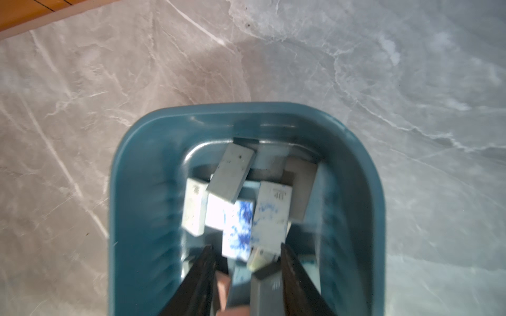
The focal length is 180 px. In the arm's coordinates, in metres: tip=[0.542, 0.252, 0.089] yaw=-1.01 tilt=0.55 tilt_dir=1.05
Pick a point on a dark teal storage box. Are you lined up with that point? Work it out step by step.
Dark teal storage box: at (171, 147)
Going straight down, the gripper lands at: (261, 230)
Gap right in the picture ≈ -0.078 m
Gap up in the picture ≈ 0.056 m
Picture right, in the arm's axes = (cos(yaw), sin(yaw)) = (cos(-1.01), sin(-1.01)) = (0.532, -0.847)
Picture up, in the arm's axes = (-sin(yaw), cos(yaw)) = (0.847, 0.532)
Move = gap right · picture right + gap up · picture up = -0.078 · (0.532, -0.847) + 0.056 · (0.847, 0.532) = (0.006, 0.096) m
Goal = tip + move = (0.542, 0.252) + (0.006, 0.096) = (0.548, 0.348) m
Length of the move = √(0.006² + 0.096²) = 0.096 m
Lined up (within 0.02 m)? 0.096 ≥ 0.02, so no
